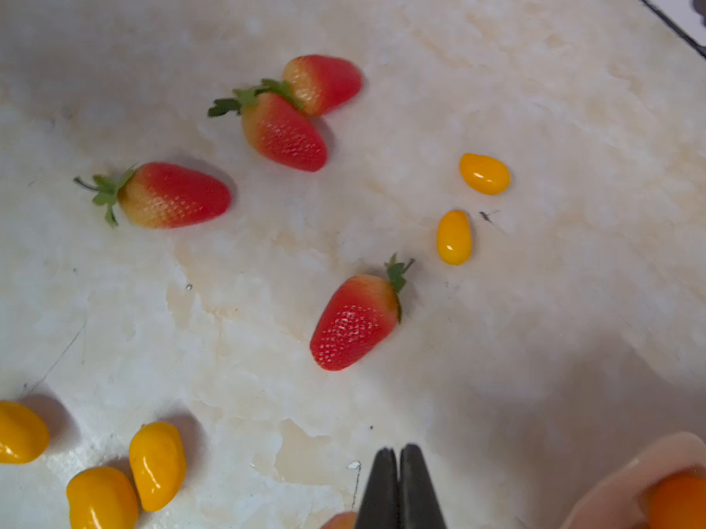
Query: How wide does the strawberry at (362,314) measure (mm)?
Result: 39
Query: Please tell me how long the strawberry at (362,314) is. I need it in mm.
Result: 90
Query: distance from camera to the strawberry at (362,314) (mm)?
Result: 228
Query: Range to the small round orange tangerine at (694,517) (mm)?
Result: 199
